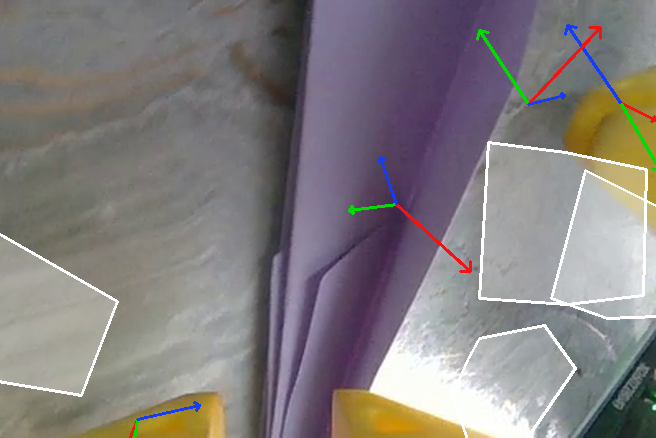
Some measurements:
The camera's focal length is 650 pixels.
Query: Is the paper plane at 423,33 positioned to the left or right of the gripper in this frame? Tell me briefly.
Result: From what I can see, right.
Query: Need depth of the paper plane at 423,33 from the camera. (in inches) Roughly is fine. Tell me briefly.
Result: 5 in, roughly.
